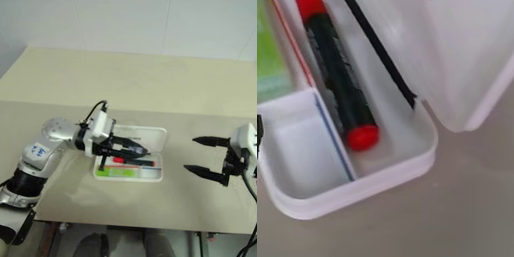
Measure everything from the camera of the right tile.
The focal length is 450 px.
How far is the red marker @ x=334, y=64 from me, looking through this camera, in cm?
24.2 cm
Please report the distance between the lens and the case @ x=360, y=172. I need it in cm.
22.5 cm
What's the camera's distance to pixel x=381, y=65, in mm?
264 mm
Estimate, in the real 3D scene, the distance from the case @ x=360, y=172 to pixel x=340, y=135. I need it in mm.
23 mm
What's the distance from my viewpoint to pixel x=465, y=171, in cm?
22.6 cm
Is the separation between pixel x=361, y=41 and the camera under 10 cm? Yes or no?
no
